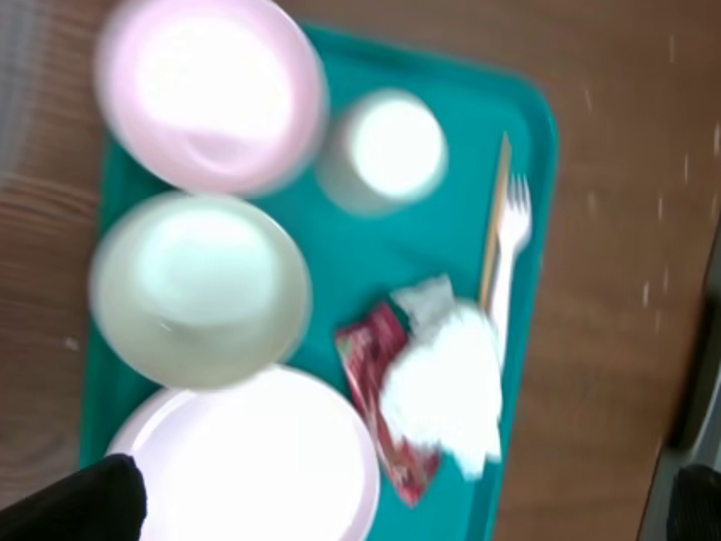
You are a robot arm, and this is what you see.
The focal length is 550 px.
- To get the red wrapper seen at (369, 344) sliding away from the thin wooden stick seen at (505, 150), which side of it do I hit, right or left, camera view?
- right
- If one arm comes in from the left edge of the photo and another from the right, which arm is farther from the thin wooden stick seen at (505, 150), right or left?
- left
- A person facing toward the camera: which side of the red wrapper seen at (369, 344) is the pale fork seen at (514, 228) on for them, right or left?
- left
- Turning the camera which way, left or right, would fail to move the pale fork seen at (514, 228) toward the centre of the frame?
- left
